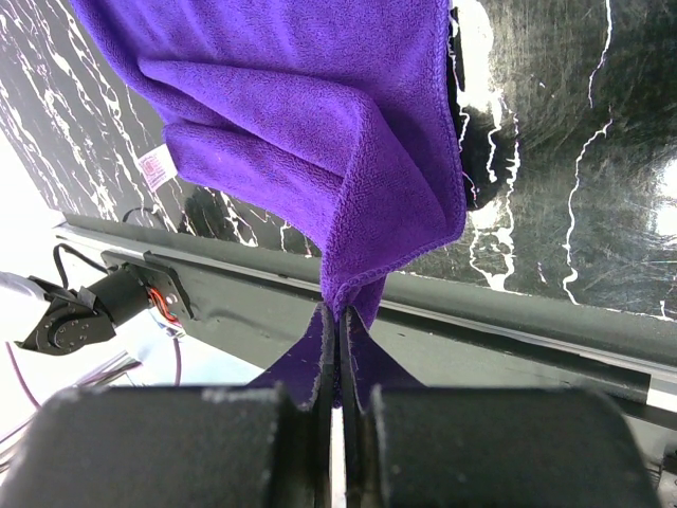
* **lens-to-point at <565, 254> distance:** 0.192 m
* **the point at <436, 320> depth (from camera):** 0.275 m
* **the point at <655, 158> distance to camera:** 0.153 m
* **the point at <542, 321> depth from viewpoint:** 0.220 m
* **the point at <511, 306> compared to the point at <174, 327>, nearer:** The point at <511, 306>
